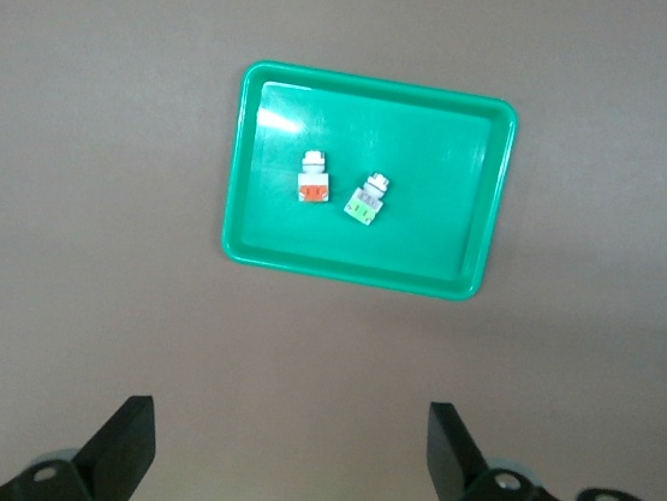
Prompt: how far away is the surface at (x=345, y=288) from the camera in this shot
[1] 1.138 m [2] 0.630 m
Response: [2] 0.630 m

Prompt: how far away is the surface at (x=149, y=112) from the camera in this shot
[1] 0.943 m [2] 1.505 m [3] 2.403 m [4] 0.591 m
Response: [4] 0.591 m

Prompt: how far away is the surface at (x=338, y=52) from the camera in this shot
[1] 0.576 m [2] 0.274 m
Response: [1] 0.576 m

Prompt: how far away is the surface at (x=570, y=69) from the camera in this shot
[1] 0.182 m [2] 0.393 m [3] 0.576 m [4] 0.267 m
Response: [3] 0.576 m

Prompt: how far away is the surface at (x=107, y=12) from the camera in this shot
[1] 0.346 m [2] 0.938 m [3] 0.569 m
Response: [3] 0.569 m

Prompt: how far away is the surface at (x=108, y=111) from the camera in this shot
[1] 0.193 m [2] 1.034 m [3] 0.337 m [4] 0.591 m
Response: [4] 0.591 m

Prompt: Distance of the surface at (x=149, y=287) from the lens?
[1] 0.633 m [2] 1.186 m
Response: [1] 0.633 m

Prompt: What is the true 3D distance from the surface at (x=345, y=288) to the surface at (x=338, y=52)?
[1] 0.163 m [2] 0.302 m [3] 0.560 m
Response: [2] 0.302 m

